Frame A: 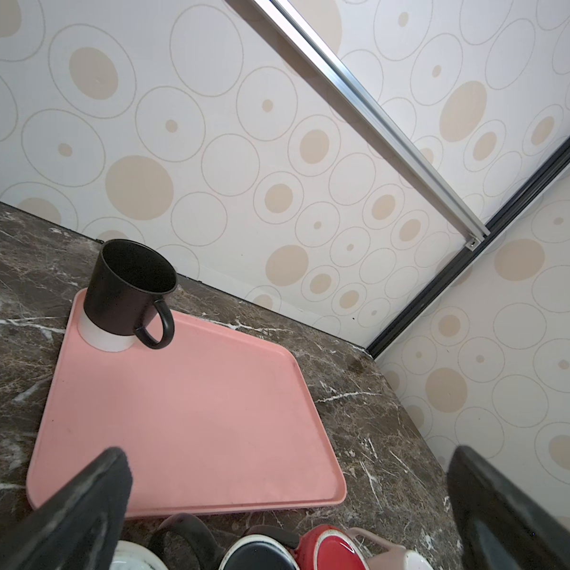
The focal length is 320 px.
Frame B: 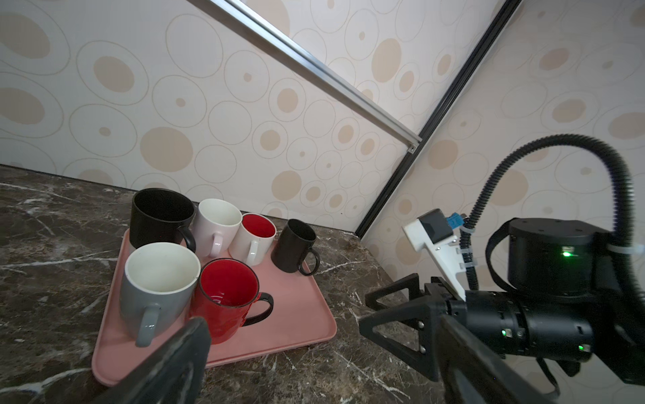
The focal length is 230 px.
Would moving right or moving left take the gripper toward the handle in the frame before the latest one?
left
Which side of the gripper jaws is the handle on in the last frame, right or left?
left
